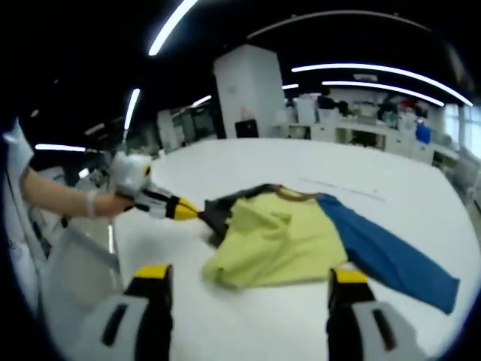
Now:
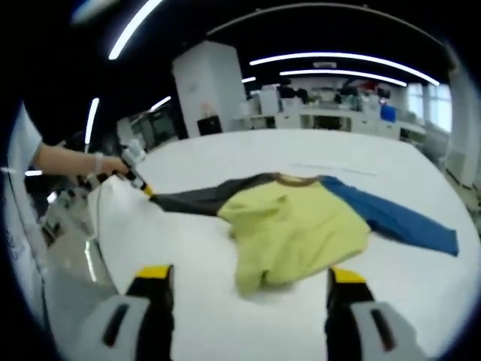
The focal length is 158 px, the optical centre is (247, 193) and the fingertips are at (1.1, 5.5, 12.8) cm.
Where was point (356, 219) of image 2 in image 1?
[337, 244]
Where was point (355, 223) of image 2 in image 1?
[333, 248]
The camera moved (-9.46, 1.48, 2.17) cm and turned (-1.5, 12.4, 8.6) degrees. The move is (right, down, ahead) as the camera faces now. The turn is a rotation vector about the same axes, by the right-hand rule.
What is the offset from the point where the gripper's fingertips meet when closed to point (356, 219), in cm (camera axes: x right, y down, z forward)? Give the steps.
Same point in image 1: (337, 244)
Lens distortion: too large to triangulate
Depth ≈ 24.7 cm
Right of the camera ≈ 20.9 cm
Down from the camera ≈ 4.9 cm
From the fingertips = (right, down, depth) - fingertips = (20.9, 4.9, 24.7) - (1.1, 5.5, 12.8) = (19.8, -0.6, 11.9) cm
Would closing now pinch that exact spot? no
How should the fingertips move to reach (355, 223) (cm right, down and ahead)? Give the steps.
Same point in image 1: (333, 248)
Lens distortion: too large to triangulate
Depth ≈ 24.0 cm
Right of the camera ≈ 20.0 cm
Down from the camera ≈ 5.6 cm
From the fingertips = (right, down, depth) - fingertips = (20.0, 5.6, 24.0) - (1.1, 5.5, 12.8) = (18.9, 0.1, 11.2) cm
Would closing now pinch that exact spot? no
